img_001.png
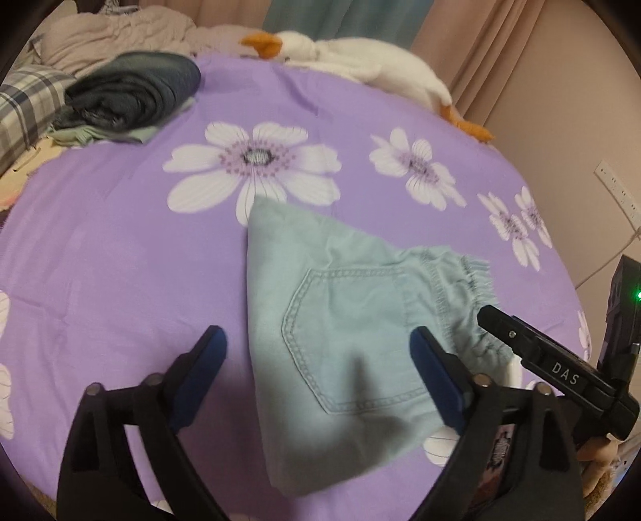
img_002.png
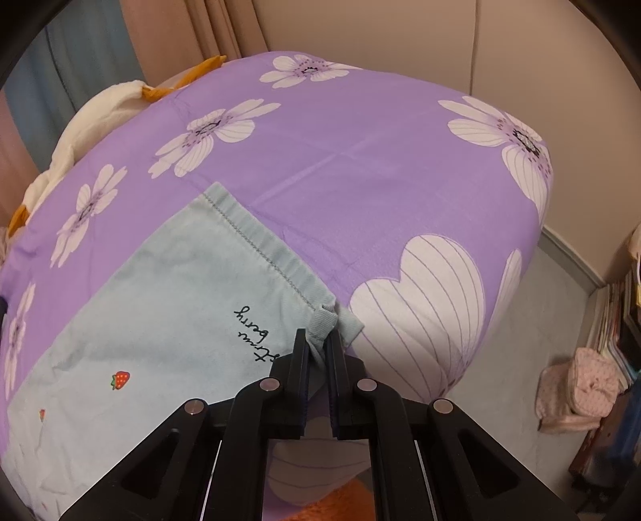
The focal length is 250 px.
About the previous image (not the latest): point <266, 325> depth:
5.3 in
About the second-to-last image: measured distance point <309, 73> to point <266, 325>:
22.0 in
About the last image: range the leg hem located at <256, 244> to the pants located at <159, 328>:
3.3 in
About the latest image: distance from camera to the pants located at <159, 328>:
5.2 in
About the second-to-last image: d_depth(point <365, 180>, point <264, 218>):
6.5 in
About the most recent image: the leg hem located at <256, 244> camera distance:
6.0 in
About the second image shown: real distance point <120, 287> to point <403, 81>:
19.9 in
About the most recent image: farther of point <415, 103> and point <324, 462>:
point <415, 103>
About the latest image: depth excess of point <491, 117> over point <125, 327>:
3.4 in
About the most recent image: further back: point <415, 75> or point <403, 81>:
point <415, 75>
